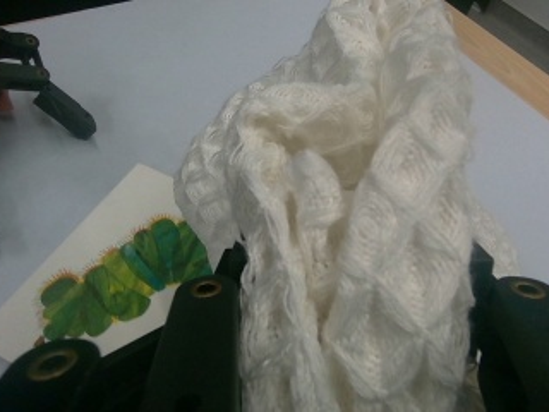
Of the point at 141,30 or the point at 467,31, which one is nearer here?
the point at 141,30

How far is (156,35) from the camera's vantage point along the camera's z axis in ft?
1.209

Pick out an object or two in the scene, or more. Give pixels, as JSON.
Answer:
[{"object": "cloth", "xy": [350, 213]}]

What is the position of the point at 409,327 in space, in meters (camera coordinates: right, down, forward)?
(0.024, 0.021, 0.064)

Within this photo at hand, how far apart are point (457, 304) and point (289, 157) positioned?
0.048m

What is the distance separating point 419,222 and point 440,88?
3.2 cm

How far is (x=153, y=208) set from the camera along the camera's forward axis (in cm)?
24.0

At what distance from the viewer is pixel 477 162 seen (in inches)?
11.40

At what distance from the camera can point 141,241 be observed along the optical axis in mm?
227

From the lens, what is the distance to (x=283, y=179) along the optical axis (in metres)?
0.085

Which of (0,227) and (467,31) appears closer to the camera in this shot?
(0,227)

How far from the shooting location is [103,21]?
37.9cm

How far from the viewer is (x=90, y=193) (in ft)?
0.867

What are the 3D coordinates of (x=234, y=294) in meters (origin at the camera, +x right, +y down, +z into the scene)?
(-0.007, 0.017, 0.072)

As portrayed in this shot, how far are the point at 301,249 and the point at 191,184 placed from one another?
0.129ft

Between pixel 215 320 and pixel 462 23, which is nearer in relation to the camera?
pixel 215 320

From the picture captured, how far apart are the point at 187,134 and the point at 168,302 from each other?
0.140 metres

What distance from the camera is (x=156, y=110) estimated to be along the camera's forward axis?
31.0cm
